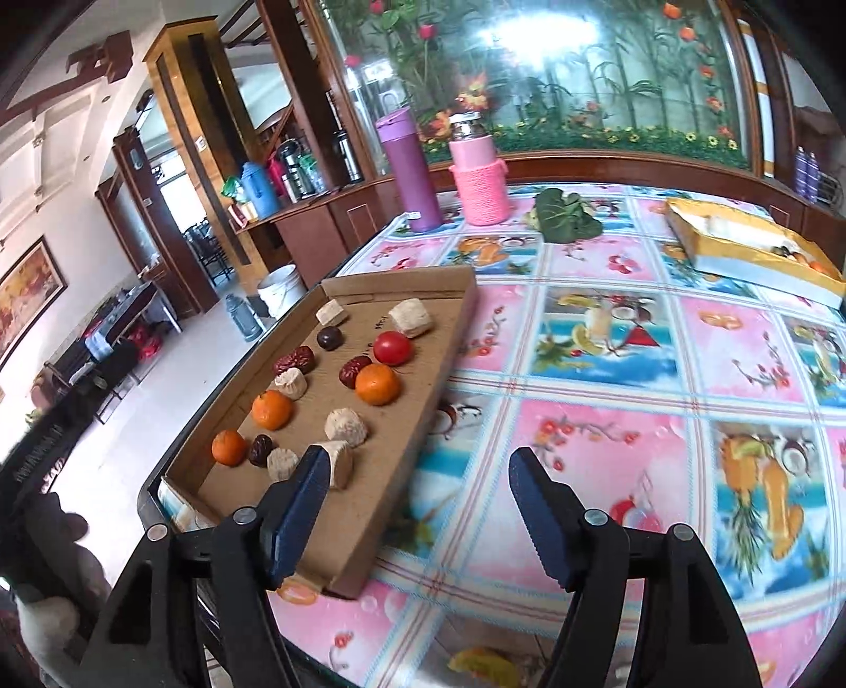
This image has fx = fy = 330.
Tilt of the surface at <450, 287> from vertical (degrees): 2 deg
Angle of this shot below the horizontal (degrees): 37 deg
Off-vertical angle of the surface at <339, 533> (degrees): 90 deg
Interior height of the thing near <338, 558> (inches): 1.3 inches
